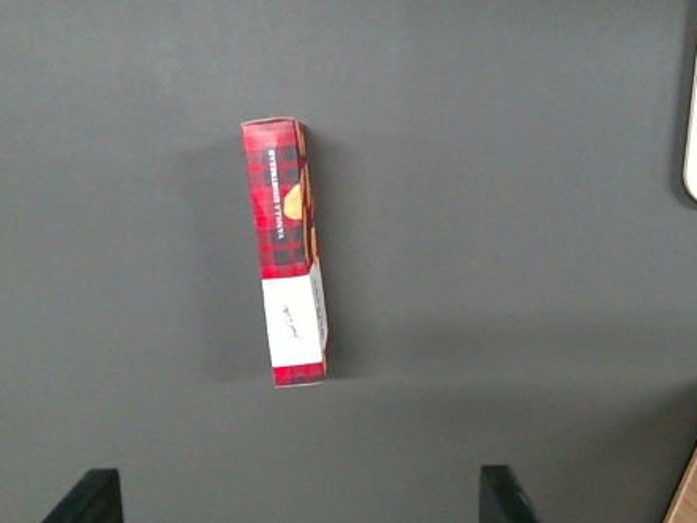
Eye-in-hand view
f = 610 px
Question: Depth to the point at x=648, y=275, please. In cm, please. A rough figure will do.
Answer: 59cm

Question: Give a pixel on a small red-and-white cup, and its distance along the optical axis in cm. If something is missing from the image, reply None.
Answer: None

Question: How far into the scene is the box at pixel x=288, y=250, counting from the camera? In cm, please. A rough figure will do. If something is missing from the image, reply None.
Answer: 48cm

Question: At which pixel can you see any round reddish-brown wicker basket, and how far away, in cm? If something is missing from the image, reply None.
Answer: None

